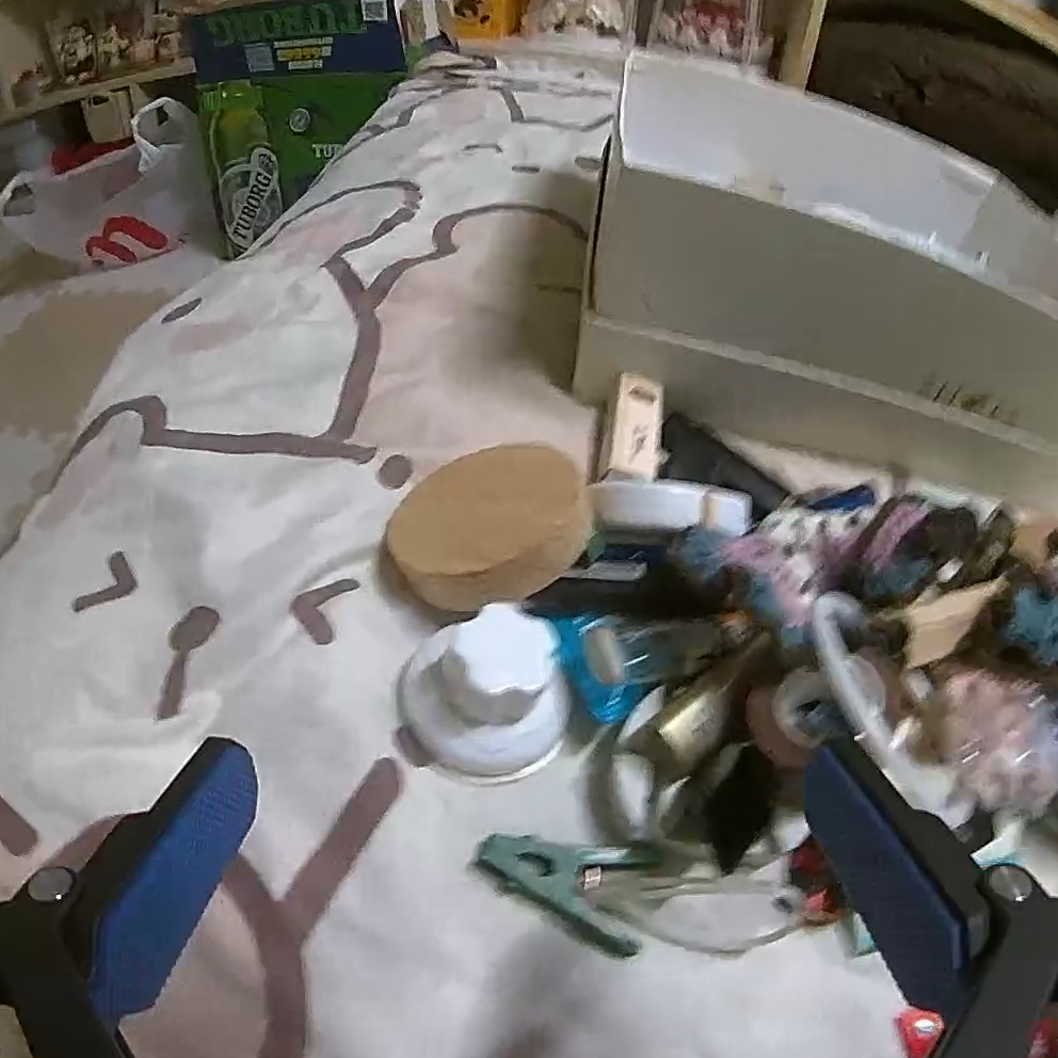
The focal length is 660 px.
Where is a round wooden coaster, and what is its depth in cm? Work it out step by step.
Location: (497, 521)
Opposite edges: (402, 572), (584, 482)
Span in pixels = sqrt((584 - 402)^2 + (572 - 482)^2) = 203 px
True span: about 6.2 cm
Depth = focal length * true span / span in pixels = 660 * 6.2 / 203 = 20.2 cm
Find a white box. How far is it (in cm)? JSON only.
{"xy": [770, 222], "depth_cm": 20.4}
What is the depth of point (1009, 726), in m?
0.163
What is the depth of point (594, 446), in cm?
26.9
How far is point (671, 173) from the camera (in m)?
0.198
